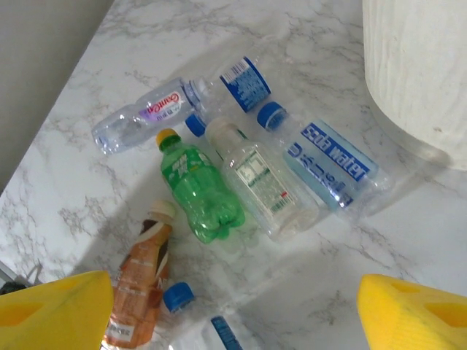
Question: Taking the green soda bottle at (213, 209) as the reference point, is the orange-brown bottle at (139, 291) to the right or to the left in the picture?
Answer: Left.

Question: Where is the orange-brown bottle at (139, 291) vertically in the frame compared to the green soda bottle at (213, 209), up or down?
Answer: Down.

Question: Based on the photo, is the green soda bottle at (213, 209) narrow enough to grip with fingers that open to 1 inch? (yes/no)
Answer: No.

